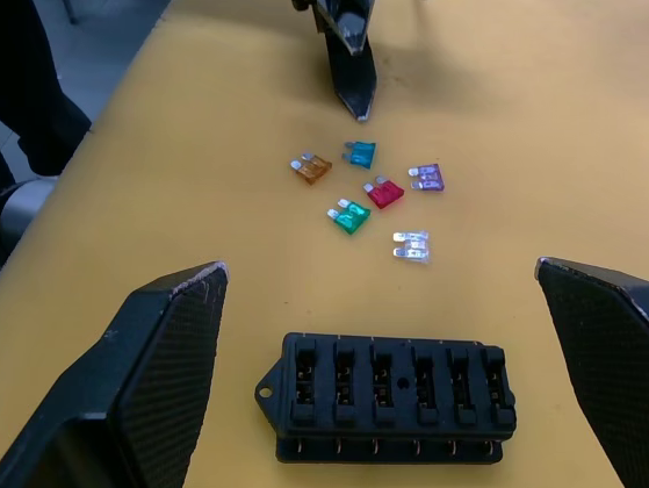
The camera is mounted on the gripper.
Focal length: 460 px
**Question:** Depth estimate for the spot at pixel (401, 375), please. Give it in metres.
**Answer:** Approx. 0.180 m

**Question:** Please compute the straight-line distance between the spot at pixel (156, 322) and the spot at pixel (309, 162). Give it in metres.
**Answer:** Approx. 0.203 m

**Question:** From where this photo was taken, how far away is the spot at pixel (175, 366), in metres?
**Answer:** Approx. 0.074 m

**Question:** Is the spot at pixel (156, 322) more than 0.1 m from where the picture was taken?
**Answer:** Nope

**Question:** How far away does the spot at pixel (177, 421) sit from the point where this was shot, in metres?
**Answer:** Approx. 0.075 m

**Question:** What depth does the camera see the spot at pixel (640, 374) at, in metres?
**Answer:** Approx. 0.068 m

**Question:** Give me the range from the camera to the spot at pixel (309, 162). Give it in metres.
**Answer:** Approx. 0.263 m

